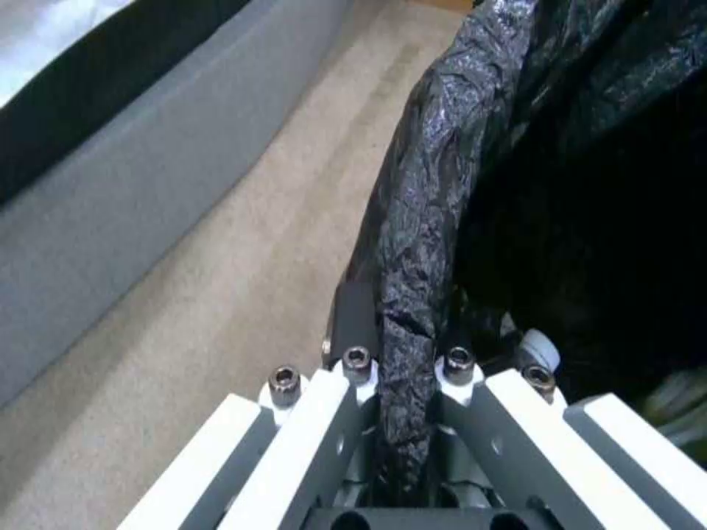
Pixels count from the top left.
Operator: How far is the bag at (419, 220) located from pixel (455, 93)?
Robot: ~3.6 cm
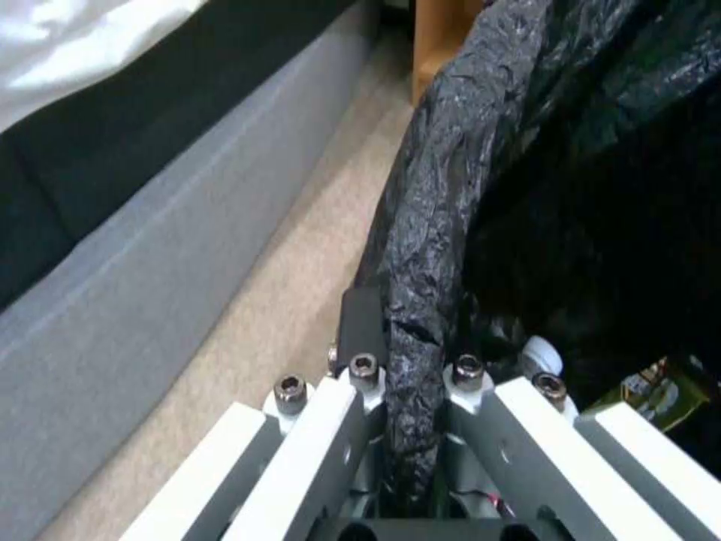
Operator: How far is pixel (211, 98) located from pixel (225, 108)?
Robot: ~2.9 cm
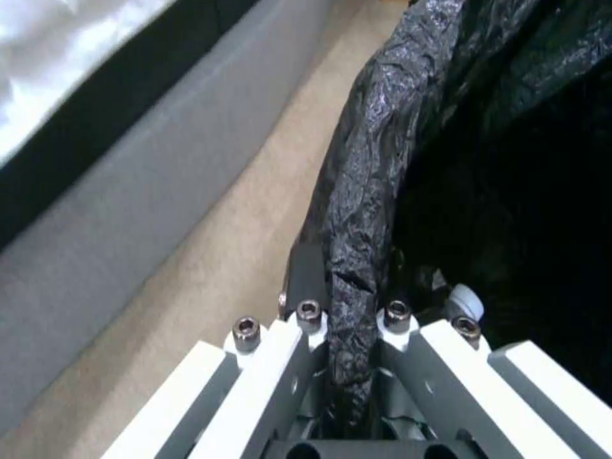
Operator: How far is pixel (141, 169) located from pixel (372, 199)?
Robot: ~43.3 cm
